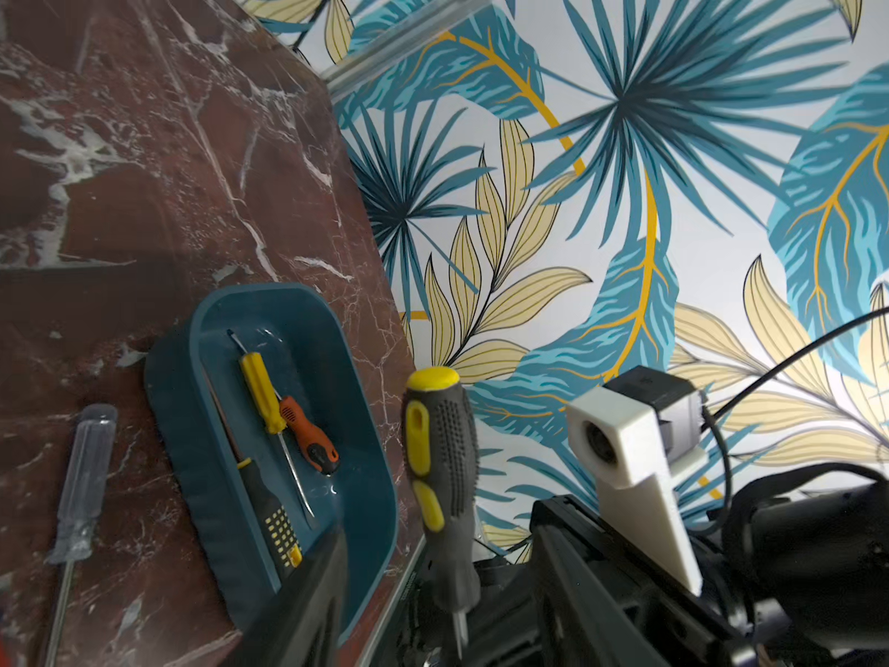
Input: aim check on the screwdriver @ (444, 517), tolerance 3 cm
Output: yes
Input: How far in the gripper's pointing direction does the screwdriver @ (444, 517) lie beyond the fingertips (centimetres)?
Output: Approx. 2.1 cm.
